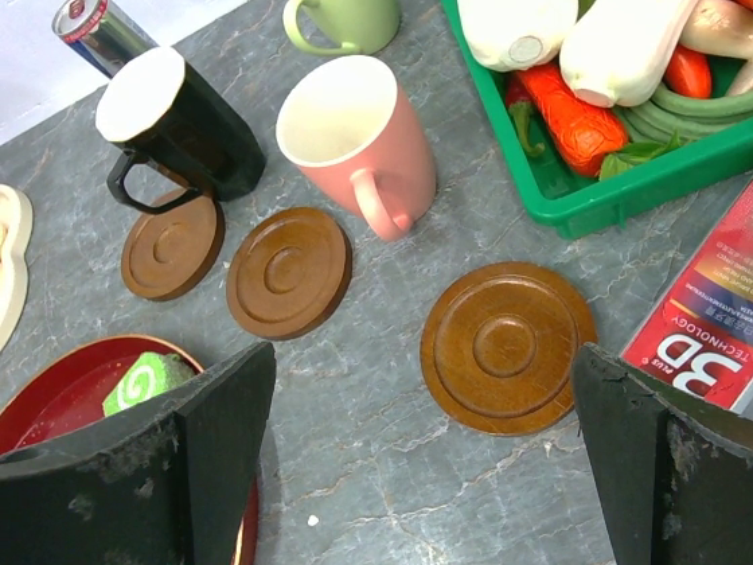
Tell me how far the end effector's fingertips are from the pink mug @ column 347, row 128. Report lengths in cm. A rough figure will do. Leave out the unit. 25
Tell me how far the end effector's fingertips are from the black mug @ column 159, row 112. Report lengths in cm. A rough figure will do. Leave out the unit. 32
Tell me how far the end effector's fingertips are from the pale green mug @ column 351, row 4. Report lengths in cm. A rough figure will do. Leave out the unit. 38
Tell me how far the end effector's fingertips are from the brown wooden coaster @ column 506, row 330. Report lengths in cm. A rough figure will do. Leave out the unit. 19
